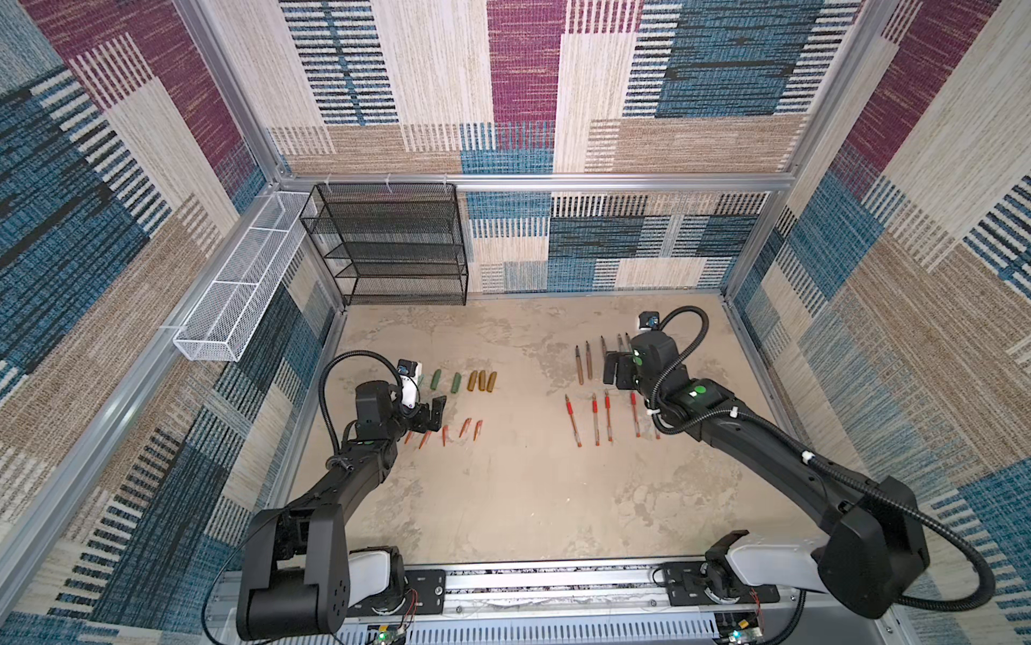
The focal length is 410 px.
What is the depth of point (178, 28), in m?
0.69
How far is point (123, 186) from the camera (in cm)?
58.4
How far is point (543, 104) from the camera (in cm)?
83.7
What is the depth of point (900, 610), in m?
0.73
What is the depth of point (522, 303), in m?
1.21
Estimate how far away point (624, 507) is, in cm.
84.6
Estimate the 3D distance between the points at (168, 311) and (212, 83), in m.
0.45
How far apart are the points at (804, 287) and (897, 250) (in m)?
0.24
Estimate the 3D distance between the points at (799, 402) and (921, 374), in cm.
32.0
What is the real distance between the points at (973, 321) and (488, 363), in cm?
89.0
